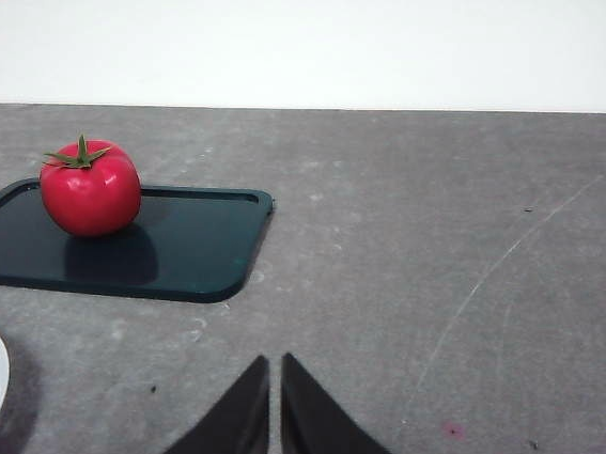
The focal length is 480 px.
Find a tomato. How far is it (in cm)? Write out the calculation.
Location: (89, 189)
Endpoints: (46, 209), (134, 165)
Size in pixels = √((134 - 46)² + (209 - 165)²) = 98 px
Physical size ≈ 7.6 cm
Depth = focal length × physical size / size in pixels = 480 × 7.6 / 98 = 37.2 cm
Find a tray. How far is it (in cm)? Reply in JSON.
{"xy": [189, 246], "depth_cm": 39.0}
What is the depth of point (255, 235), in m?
0.40
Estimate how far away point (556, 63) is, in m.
0.61
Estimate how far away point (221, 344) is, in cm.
29.8
